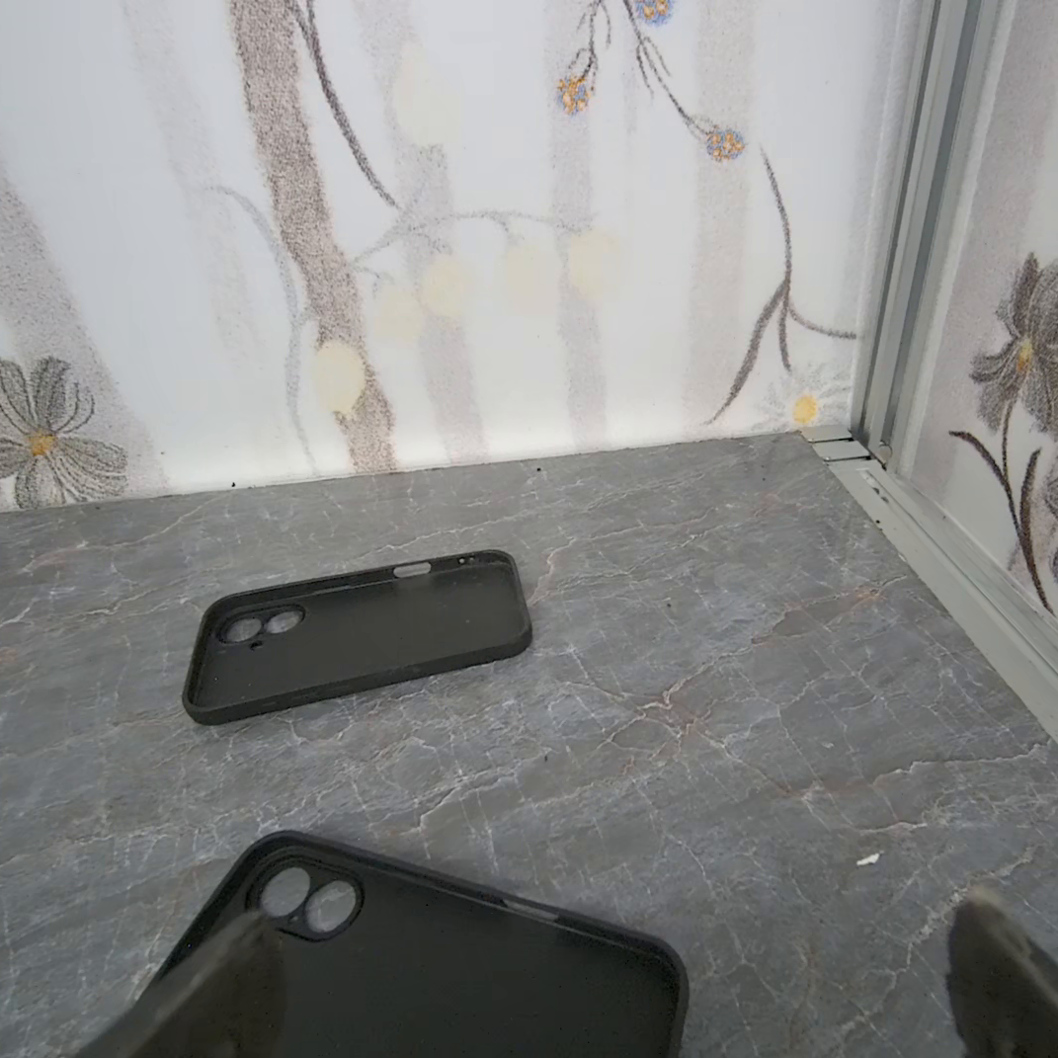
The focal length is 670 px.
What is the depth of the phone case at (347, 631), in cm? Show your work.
True size ≈ 15.5 cm
Edges: (189, 667), (522, 592)
Apparent size = √((522 − 189)² + (667 − 592)²) = 341 px
Distance = focal length × true size / apparent size = 670 × 15.5 / 341 = 30.5 cm
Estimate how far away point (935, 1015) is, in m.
0.189
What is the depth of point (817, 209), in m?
0.463
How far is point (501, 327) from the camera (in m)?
0.471
